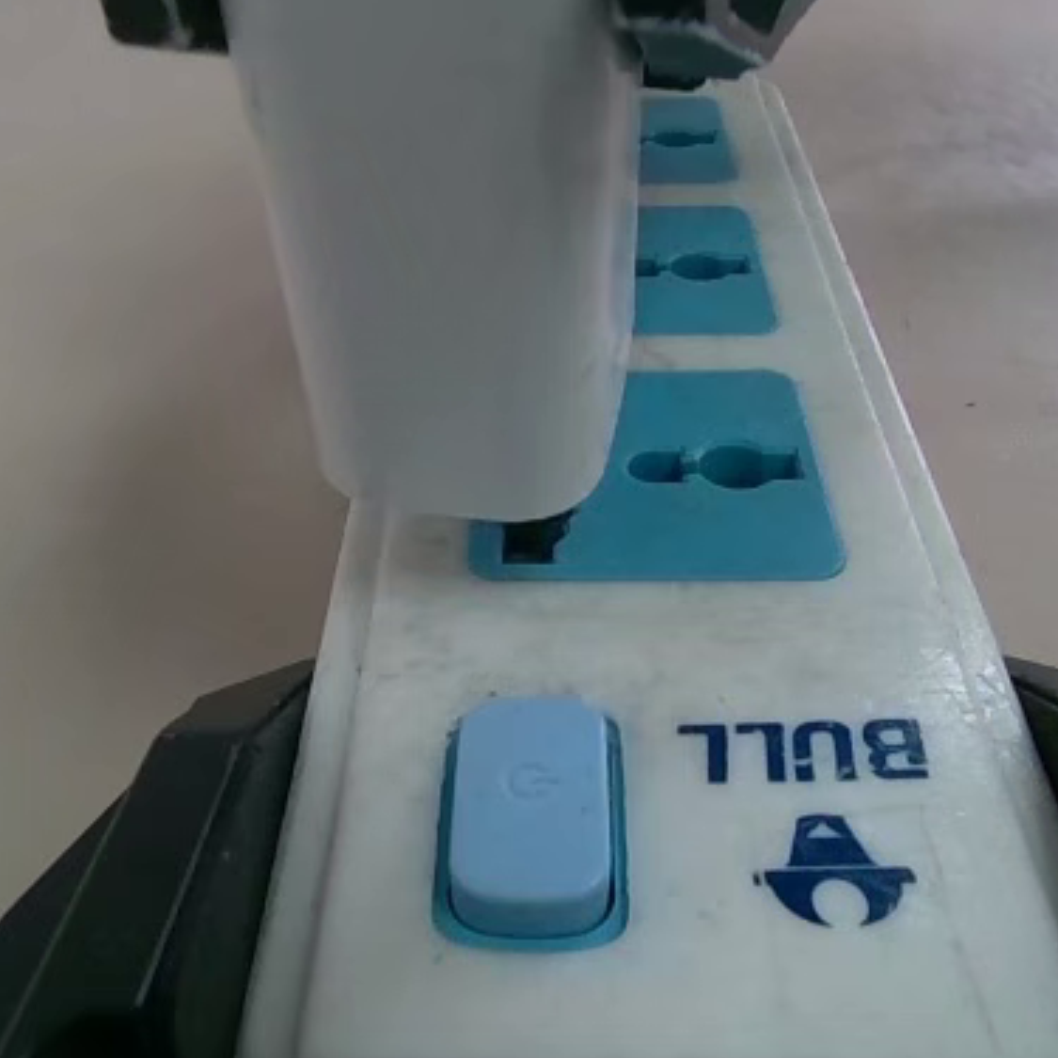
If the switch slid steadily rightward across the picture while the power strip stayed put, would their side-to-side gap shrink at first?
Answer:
yes
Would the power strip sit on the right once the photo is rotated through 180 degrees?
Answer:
no
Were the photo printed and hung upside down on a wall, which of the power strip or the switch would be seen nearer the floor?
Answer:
the switch
